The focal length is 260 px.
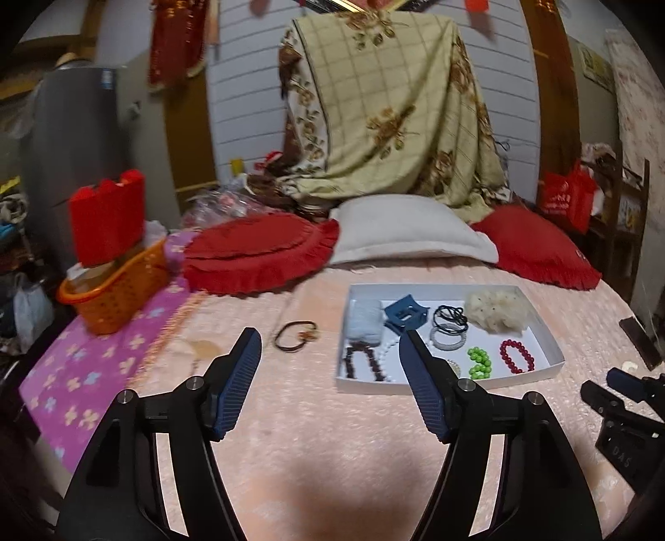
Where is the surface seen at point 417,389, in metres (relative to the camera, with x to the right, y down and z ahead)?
(0.035, 0.045, 0.088)

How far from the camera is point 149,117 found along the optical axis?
43.14 inches

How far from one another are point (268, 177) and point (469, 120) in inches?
36.44

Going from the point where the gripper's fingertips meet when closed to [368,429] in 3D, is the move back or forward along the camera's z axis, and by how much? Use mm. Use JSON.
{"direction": "forward", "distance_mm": 117}

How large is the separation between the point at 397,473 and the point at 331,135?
3.767 ft

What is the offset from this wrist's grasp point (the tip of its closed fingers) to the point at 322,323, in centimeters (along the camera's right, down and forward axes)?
(-1.0, 5.0, 28.7)

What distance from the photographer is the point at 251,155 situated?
119.2 cm

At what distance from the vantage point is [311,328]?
402 mm

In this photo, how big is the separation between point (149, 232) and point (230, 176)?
843mm

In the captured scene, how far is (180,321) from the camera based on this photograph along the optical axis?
436 millimetres

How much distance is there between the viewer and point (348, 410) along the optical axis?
10.78 inches

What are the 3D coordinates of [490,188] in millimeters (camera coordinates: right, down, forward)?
(740, -384, 962)

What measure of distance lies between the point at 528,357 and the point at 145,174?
1.96 metres

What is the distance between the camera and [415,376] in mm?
93

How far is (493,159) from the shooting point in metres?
0.87

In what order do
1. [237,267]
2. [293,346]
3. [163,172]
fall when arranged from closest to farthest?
[293,346] < [237,267] < [163,172]

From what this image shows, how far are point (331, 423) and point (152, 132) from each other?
5.772 ft

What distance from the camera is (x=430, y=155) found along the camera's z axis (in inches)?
36.74

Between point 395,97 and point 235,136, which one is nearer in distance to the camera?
point 395,97

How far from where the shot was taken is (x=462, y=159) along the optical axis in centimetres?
91.2

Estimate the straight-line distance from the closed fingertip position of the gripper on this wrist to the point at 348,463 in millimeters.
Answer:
184

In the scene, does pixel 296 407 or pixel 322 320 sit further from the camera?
pixel 322 320

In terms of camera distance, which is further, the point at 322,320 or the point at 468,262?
the point at 468,262

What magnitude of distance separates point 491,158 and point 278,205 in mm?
940

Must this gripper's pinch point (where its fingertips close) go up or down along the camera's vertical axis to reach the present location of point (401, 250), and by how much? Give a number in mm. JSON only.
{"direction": "up", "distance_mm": 81}

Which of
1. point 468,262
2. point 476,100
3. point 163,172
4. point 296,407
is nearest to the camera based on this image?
point 296,407

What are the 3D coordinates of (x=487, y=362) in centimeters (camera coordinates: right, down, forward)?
(21.7, 12.3, 28.6)
